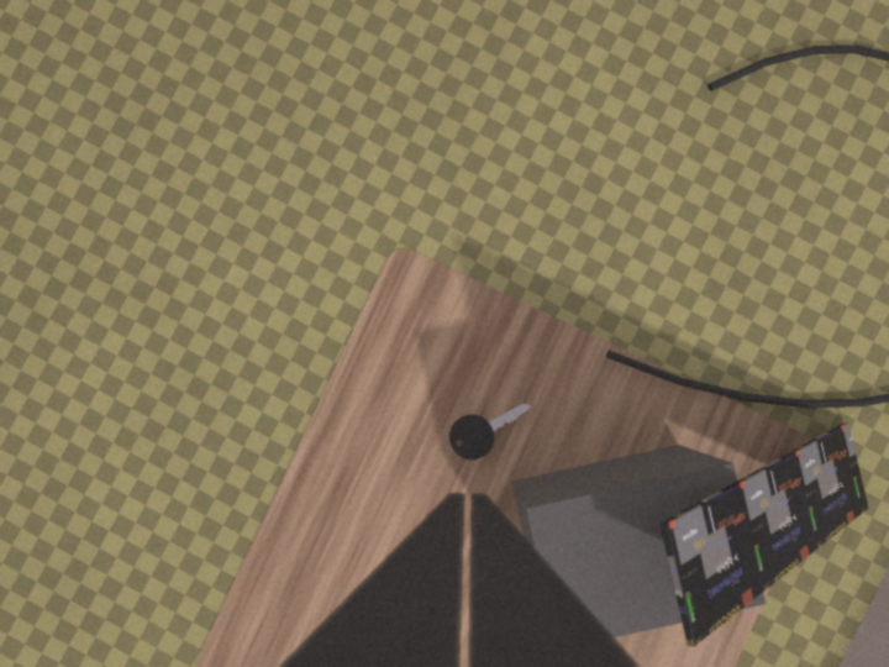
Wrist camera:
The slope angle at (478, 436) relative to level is 0°.
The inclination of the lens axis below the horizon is 88°.
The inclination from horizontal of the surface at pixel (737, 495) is 42°.
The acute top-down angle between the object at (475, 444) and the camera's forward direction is 47°.
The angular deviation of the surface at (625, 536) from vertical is 90°.
